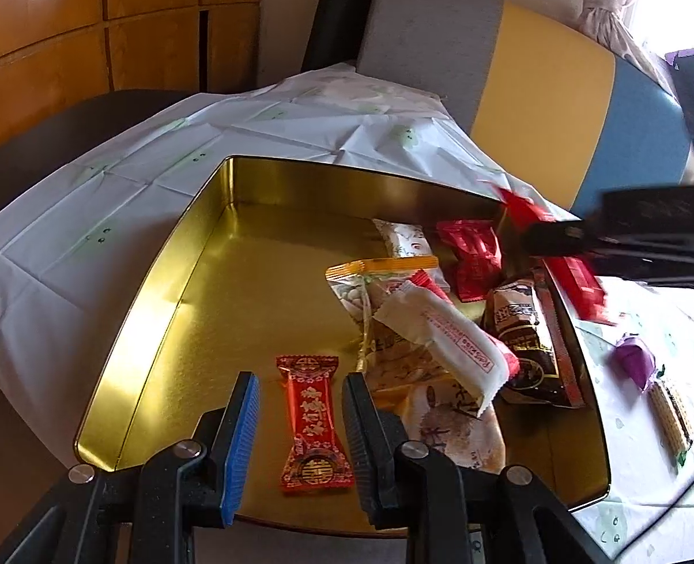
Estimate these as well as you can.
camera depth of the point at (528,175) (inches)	36.1
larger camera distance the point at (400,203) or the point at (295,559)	point at (400,203)
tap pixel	Not in frame.
